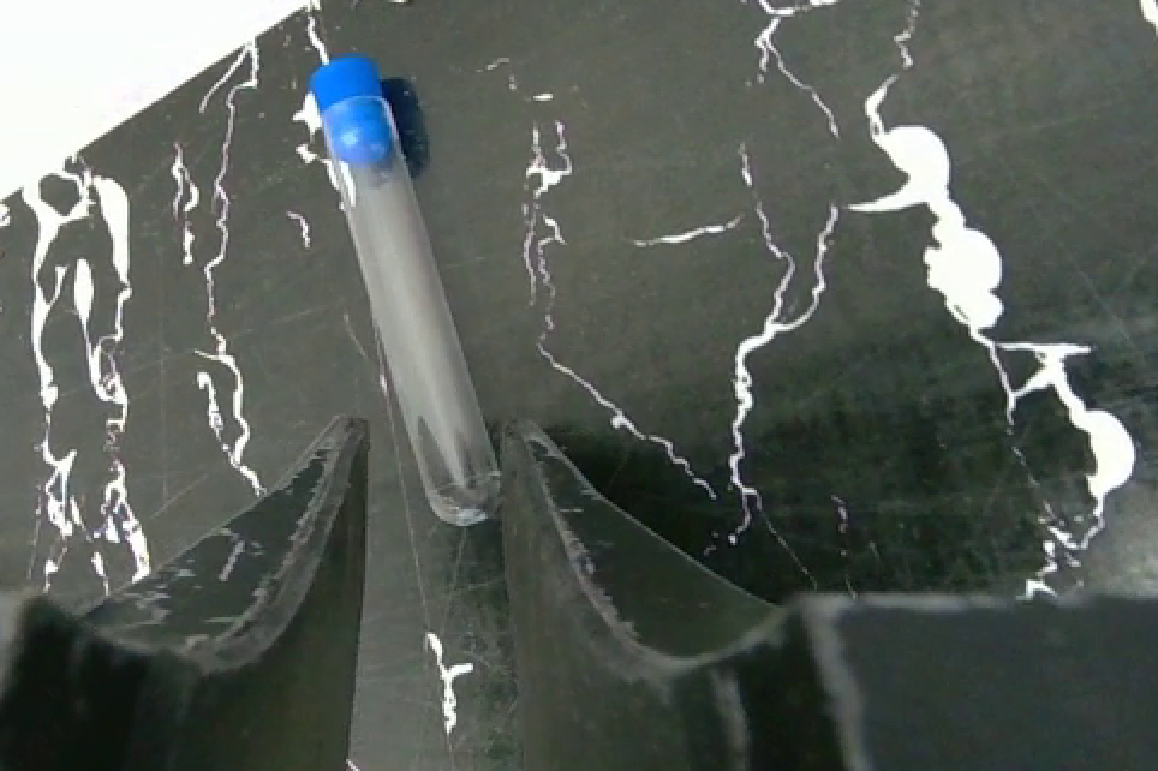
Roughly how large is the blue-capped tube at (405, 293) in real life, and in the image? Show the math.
Physical size ~ 8.5 cm
Edges: (335, 61), (474, 521)
Size in pixels = sqrt((474 - 335)**2 + (521 - 61)**2) = 481 px
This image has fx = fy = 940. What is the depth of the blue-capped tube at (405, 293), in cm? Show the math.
Depth = focal length * physical size / size in pixels = 940 * 8.5 / 481 = 16.6 cm
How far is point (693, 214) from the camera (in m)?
0.141
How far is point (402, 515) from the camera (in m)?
0.166
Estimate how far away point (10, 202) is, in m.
0.243
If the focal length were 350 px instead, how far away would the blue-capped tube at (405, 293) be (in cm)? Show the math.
Depth = focal length * physical size / size in pixels = 350 * 8.5 / 481 = 6.2 cm
